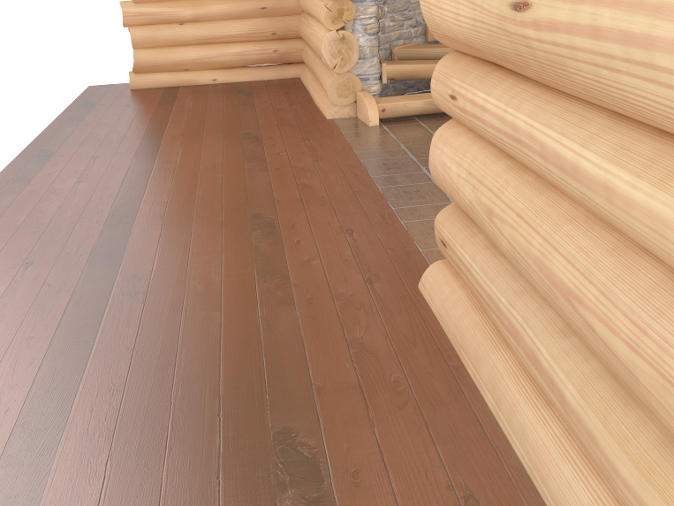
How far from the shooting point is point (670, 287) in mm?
1844

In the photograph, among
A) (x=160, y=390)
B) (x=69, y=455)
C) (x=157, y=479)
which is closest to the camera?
(x=157, y=479)

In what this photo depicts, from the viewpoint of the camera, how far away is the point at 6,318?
4002 mm

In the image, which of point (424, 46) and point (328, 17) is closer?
point (328, 17)

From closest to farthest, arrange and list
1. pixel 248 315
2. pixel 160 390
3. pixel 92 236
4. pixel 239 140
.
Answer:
1. pixel 160 390
2. pixel 248 315
3. pixel 92 236
4. pixel 239 140

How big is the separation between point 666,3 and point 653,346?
0.75 metres

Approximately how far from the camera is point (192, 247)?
482 centimetres

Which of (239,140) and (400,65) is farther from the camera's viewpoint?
(400,65)

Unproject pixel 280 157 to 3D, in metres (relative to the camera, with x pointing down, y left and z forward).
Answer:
(-0.83, 0.49, 6.82)

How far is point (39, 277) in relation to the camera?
451cm

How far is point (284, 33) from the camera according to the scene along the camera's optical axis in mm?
10849

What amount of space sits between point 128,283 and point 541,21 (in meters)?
2.86

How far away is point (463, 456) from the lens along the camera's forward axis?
8.79ft

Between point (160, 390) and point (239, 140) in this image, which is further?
point (239, 140)

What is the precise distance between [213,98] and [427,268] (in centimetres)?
620

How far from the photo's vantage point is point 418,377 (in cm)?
320

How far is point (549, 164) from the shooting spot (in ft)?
7.75

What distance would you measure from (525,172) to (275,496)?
1416mm

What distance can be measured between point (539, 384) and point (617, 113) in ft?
3.21

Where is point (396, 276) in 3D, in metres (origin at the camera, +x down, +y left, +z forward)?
(0.13, -0.32, 4.20)

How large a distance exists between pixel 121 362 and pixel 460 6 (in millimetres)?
2073

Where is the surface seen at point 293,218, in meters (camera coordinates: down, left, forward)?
(-0.23, 0.29, 5.23)

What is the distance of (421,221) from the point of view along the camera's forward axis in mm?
5010
